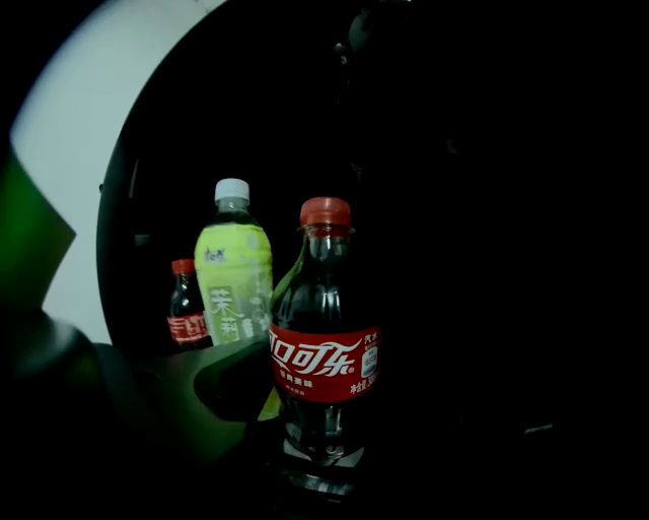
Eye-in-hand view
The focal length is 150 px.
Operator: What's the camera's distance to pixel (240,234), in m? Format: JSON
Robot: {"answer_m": 0.099}
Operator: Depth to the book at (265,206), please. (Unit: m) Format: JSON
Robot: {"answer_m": null}
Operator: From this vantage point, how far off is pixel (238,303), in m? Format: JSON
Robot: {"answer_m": 0.094}
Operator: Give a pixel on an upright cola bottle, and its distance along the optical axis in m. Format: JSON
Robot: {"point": [321, 350], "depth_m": 0.057}
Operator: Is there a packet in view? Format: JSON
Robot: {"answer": false}
